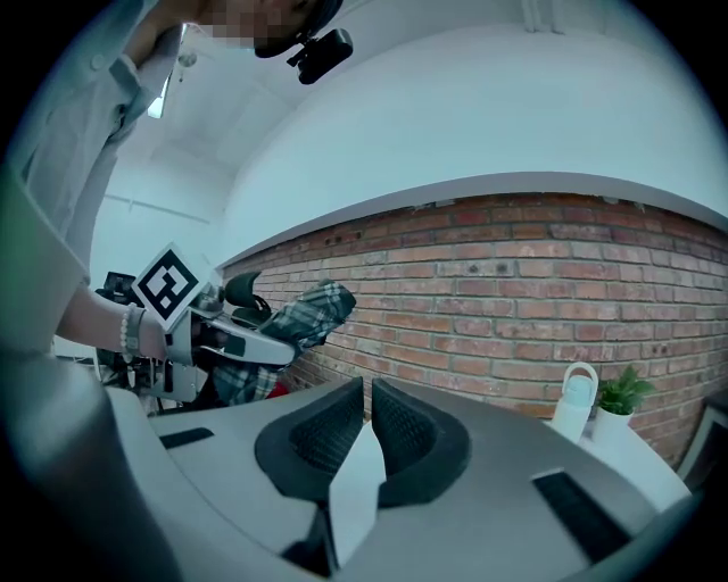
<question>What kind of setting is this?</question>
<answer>indoor room with a part-brick, part-white wall</answer>
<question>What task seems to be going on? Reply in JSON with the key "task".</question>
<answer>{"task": "a person operating hand-held grippers, with no clear object being handled"}</answer>
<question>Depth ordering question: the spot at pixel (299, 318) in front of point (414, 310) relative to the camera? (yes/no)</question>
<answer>yes</answer>
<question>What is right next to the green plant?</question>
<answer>a pale bottle with a loop handle</answer>
